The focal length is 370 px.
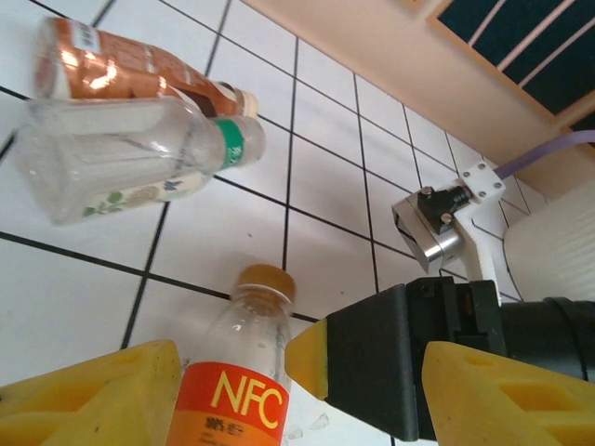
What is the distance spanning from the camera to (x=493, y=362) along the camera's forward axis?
7.7cm

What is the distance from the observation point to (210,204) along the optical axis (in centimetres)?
28.6

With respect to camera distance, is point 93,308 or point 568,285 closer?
point 93,308

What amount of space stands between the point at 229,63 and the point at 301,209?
0.18 metres

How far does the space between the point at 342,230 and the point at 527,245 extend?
11.69 inches

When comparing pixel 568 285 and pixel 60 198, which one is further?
pixel 568 285

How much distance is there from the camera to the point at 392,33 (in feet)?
1.76

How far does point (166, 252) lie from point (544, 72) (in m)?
0.64

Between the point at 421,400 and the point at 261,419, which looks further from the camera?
the point at 261,419

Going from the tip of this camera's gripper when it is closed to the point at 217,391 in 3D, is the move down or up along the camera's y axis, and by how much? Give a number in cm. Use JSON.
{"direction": "down", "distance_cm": 4.0}

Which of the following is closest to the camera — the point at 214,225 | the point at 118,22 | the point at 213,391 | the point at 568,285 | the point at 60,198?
the point at 213,391

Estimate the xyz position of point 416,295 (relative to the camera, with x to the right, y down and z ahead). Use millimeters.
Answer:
(52, 30, 159)

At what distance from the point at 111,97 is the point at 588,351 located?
0.940ft

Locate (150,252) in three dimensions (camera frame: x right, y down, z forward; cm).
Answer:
(-9.5, 1.8, 24.0)

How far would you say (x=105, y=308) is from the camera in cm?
21.0

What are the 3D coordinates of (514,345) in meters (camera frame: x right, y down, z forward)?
(0.097, 0.053, 0.161)

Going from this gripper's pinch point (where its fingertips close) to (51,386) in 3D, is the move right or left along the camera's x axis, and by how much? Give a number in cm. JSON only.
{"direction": "left", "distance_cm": 4.8}

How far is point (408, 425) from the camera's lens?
137 millimetres

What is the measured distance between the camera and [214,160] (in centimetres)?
25.5

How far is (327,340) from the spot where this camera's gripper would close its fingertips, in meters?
0.07

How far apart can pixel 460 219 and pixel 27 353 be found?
23.2 cm

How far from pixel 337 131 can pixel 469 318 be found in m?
0.32

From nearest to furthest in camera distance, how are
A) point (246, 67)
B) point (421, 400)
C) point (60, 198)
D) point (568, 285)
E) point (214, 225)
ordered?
point (421, 400), point (60, 198), point (214, 225), point (246, 67), point (568, 285)

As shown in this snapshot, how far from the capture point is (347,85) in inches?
20.22

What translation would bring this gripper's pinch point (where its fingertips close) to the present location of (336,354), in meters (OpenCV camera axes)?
(0.016, 0.021, 0.063)

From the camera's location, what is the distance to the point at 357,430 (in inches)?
10.15

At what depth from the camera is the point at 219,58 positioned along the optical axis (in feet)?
1.27
